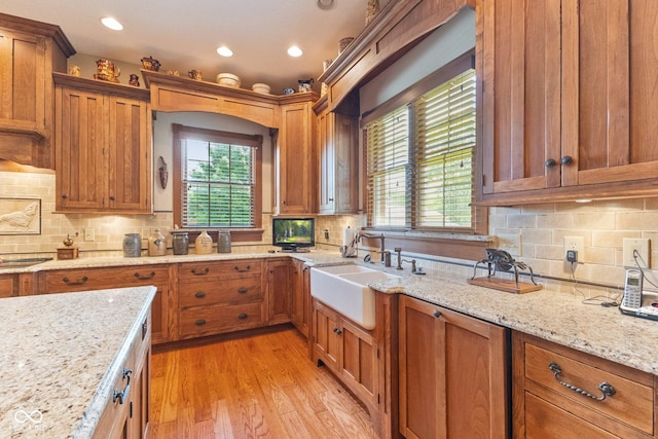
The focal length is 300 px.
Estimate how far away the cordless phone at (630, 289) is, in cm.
110.8
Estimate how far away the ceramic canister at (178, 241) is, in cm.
326.8
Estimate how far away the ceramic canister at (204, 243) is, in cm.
338.7
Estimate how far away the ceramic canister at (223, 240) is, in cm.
352.0
